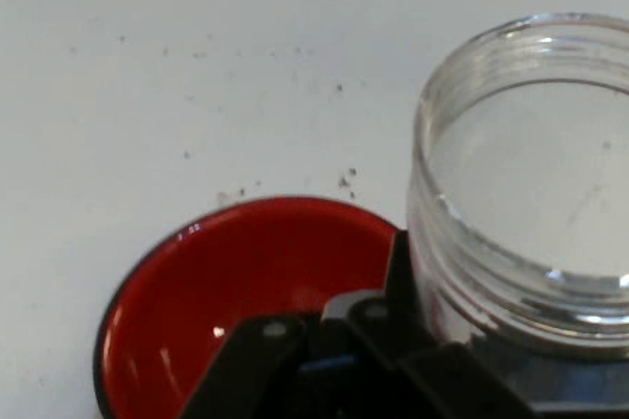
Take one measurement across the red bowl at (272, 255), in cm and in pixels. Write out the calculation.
Real size ~ 14.1 cm
Edge pixels: (95, 392), (349, 206)
Size in the image = sqrt((349 - 95)**2 + (392 - 206)**2) = 315 px
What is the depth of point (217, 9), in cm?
66.1
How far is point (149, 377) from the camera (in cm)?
38.4
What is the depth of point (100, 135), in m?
0.56
